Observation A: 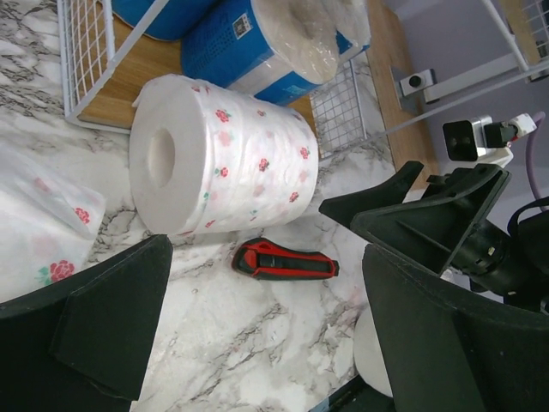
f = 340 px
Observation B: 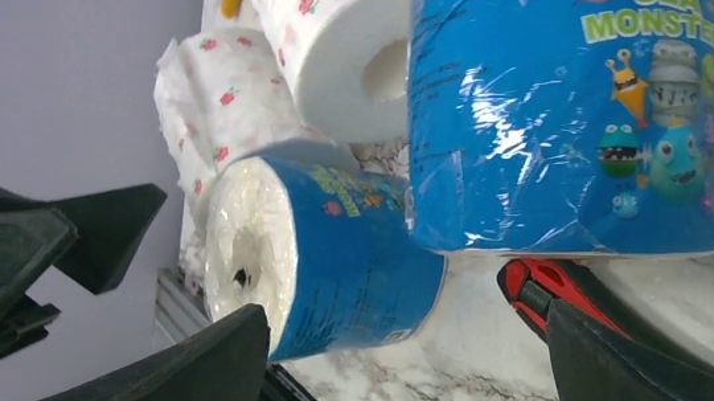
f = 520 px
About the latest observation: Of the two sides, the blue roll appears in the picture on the right.
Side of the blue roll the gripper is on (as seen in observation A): right
